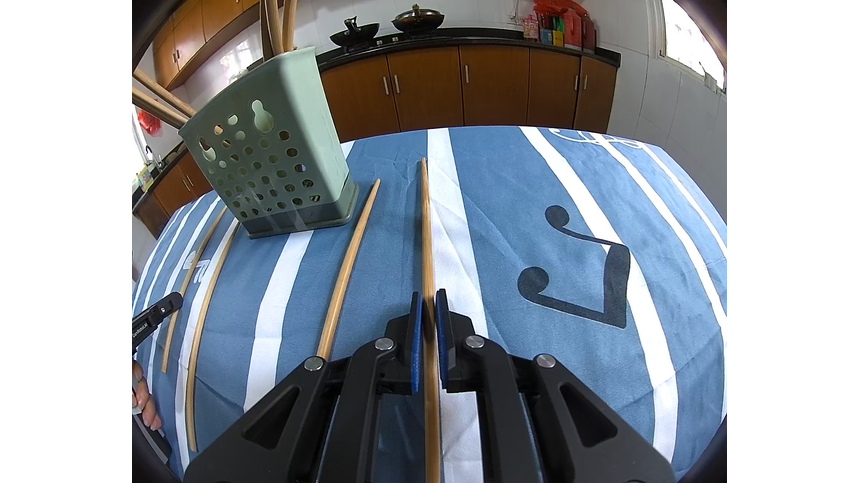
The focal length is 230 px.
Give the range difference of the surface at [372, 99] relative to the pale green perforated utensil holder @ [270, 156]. Roughly 93.7 centimeters farther from the camera.
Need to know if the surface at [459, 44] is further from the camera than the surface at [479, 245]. yep
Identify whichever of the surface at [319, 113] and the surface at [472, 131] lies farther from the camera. The surface at [472, 131] is deeper.
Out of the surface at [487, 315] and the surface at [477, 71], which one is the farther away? That's the surface at [477, 71].
